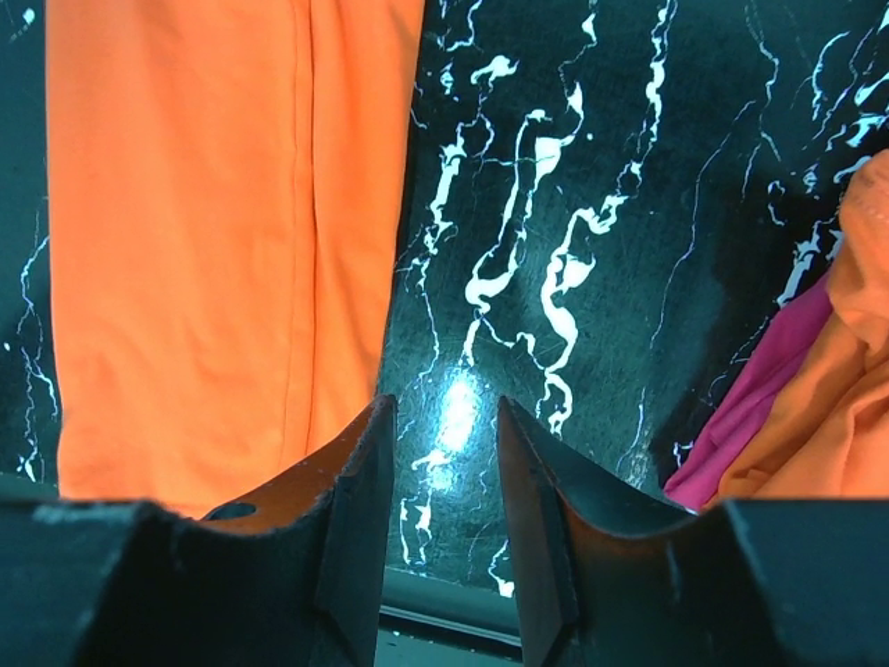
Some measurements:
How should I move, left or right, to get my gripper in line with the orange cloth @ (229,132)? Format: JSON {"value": "left"}
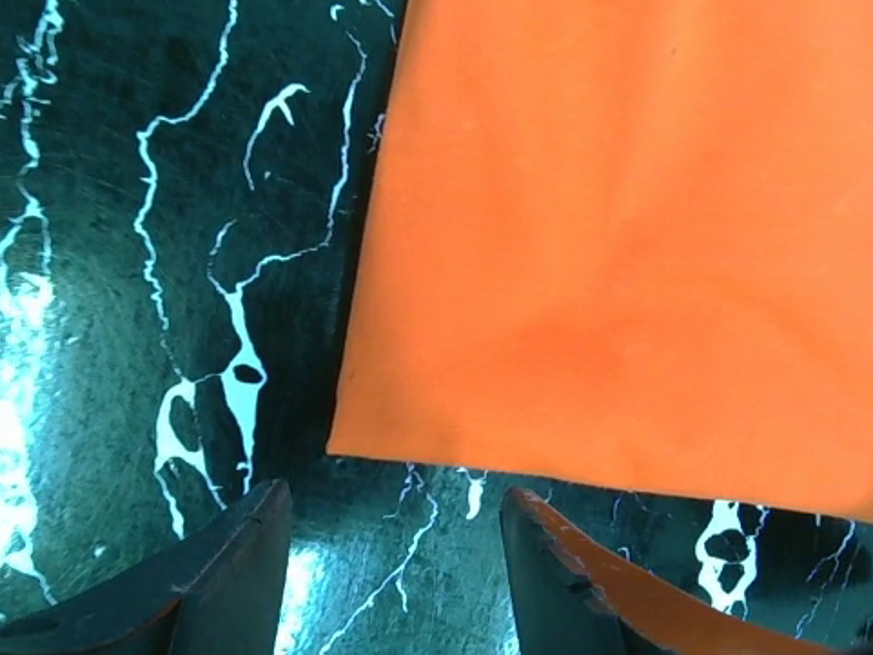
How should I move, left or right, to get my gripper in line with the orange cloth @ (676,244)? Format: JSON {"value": "right"}
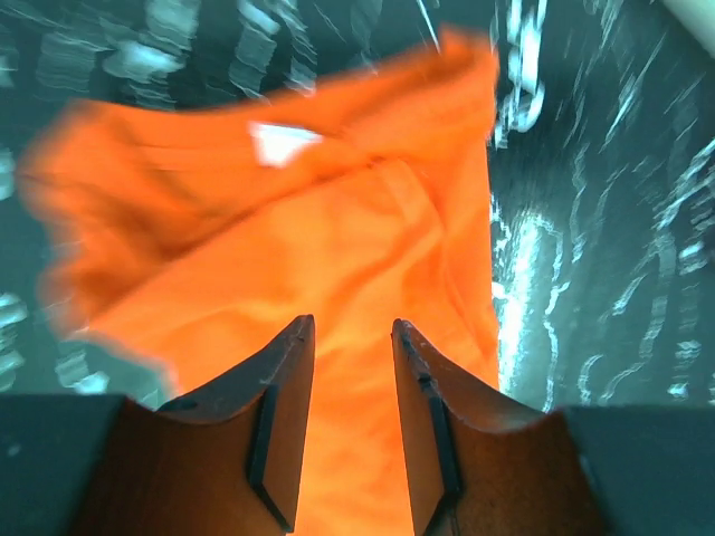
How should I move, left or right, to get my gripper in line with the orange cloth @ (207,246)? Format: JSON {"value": "left"}
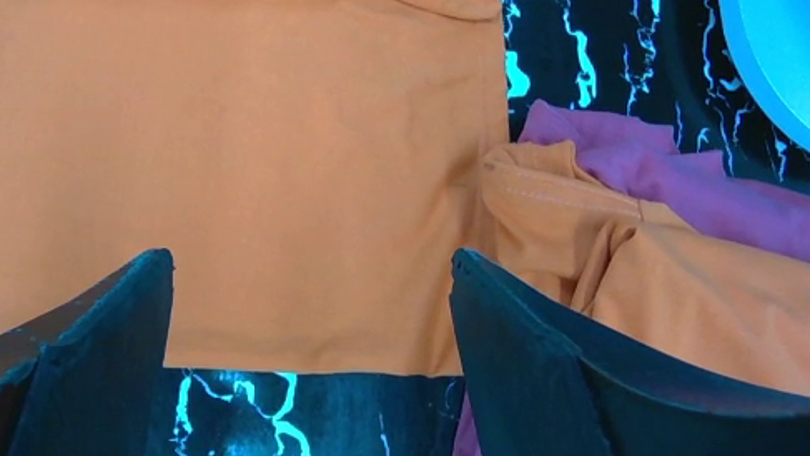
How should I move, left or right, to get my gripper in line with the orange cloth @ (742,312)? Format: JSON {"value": "right"}
